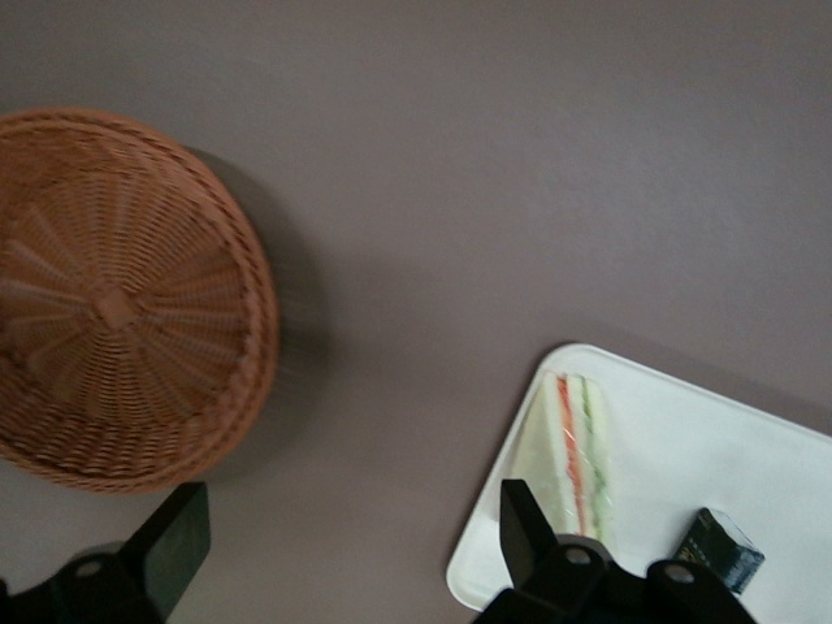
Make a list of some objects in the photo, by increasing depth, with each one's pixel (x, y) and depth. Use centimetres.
- small black box: [714, 541]; 40.3 cm
- brown wicker basket: [138, 303]; 41.2 cm
- white tray: [679, 447]; 41.9 cm
- wrapped sandwich: [562, 446]; 42.4 cm

